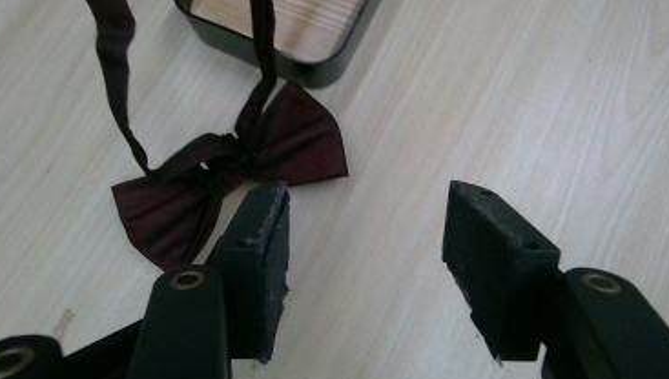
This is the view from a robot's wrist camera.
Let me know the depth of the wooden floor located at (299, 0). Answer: Roughly 226 mm
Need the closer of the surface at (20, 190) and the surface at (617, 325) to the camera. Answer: The surface at (617, 325)
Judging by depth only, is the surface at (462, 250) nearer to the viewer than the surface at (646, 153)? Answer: Yes
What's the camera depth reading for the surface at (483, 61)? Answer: Roughly 228 mm
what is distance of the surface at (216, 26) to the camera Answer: Roughly 203 mm
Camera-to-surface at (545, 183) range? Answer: Roughly 214 mm
